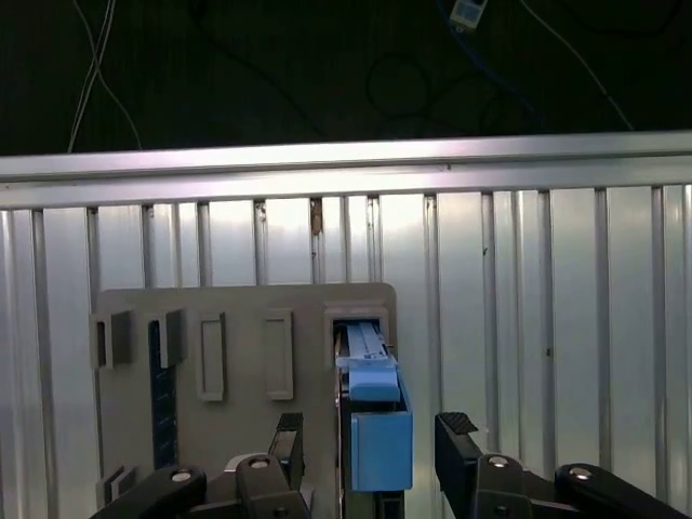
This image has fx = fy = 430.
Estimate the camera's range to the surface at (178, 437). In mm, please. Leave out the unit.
287
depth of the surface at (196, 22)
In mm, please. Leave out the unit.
1087
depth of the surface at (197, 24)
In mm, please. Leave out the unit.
1087
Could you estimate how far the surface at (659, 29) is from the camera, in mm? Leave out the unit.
1064
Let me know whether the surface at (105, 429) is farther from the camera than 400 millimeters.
No
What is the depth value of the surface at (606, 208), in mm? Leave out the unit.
289
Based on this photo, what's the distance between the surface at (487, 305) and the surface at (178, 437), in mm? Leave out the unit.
227
